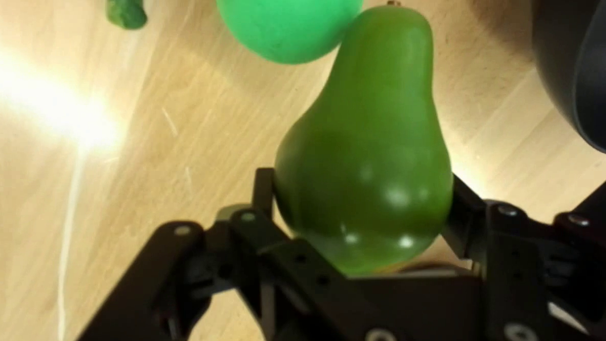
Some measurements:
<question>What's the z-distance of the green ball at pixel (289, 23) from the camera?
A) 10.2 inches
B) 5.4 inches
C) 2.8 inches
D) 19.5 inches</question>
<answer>B</answer>
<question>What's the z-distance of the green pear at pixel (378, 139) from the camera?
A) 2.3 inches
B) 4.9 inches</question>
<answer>B</answer>
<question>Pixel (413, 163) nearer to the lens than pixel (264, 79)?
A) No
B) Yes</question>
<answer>B</answer>
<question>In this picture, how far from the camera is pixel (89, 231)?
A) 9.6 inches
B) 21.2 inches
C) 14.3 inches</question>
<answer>A</answer>
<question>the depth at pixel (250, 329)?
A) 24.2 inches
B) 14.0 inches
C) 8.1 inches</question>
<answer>B</answer>
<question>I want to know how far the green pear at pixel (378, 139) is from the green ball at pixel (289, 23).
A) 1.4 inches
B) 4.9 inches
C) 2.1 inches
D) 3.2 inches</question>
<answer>C</answer>
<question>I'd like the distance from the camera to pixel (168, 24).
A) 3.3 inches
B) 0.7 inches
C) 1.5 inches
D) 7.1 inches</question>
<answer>D</answer>
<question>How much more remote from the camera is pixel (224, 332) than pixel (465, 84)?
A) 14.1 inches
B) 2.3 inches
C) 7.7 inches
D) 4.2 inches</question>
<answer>D</answer>
